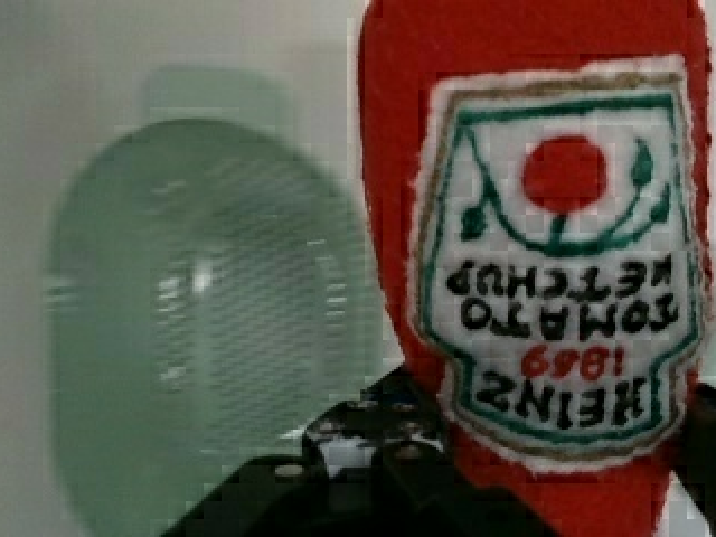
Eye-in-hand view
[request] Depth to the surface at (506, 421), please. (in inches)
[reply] Approximately 4.9 inches.
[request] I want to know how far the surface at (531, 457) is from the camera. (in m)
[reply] Approximately 0.127 meters.
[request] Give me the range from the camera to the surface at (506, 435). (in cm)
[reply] Approximately 12.6 centimeters.
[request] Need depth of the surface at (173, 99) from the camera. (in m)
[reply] Approximately 0.385 meters.
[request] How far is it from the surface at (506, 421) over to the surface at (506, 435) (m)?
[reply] Approximately 0.003 meters.
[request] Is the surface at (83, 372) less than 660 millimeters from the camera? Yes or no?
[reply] Yes.
